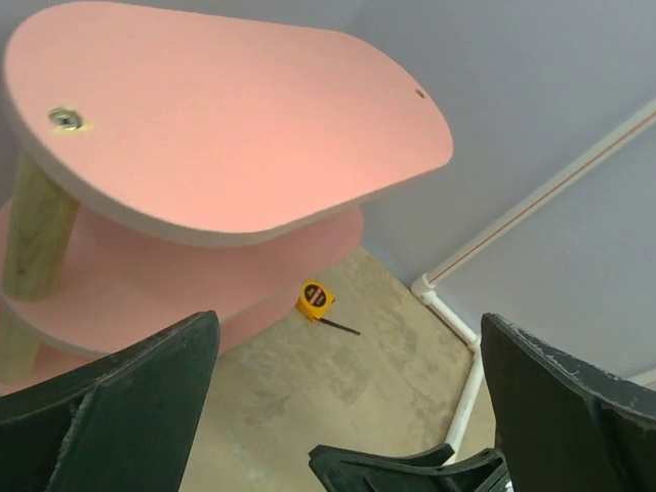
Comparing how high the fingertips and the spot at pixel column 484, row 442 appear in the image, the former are higher.
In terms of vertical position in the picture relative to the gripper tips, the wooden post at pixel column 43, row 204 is further up.
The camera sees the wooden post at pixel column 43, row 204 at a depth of 0.23 m.
